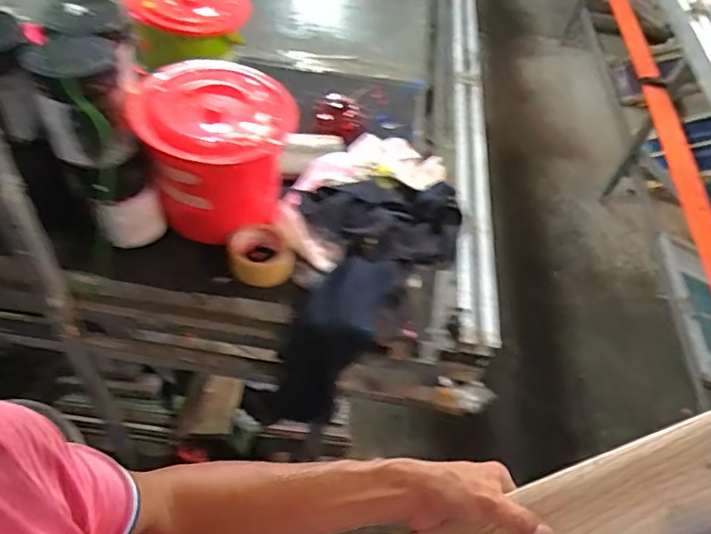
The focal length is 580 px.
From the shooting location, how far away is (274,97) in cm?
88.5

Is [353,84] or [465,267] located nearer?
[465,267]

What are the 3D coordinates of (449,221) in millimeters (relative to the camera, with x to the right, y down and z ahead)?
(164, -79, 1009)

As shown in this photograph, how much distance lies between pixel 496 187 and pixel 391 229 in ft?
3.924

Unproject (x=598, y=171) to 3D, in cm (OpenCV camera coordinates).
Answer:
(102.6, -40.2, 245.2)

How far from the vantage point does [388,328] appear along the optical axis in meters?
0.912

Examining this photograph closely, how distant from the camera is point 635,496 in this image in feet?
1.600

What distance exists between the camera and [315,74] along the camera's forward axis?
1.279 meters

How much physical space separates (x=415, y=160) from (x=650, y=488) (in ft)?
2.428

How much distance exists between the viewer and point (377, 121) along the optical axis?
47.07 inches

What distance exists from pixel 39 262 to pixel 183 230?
219 millimetres

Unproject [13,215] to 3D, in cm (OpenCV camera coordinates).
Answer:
(-39.2, -5.9, 66.4)

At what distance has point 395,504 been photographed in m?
0.520

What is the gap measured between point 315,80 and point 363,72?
119 millimetres

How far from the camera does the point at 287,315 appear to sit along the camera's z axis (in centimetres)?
88.7

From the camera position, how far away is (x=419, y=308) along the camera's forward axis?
3.160 feet

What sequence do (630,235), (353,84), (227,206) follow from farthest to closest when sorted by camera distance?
1. (630,235)
2. (353,84)
3. (227,206)

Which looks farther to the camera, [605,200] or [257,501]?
[605,200]

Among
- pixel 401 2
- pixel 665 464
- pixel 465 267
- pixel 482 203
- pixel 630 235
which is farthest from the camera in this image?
pixel 630 235

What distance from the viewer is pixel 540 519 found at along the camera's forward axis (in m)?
0.506

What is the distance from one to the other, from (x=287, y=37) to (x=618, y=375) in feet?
4.869

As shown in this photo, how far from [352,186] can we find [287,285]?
0.703ft

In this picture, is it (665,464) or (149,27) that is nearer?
(665,464)
